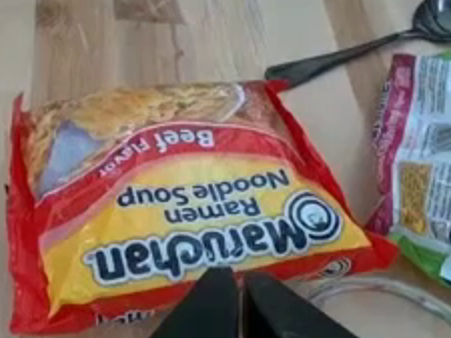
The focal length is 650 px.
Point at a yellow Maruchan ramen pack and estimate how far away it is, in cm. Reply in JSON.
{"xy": [175, 209], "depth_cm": 24.4}
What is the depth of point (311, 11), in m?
0.40
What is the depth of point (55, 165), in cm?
26.2
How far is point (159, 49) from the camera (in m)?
0.36
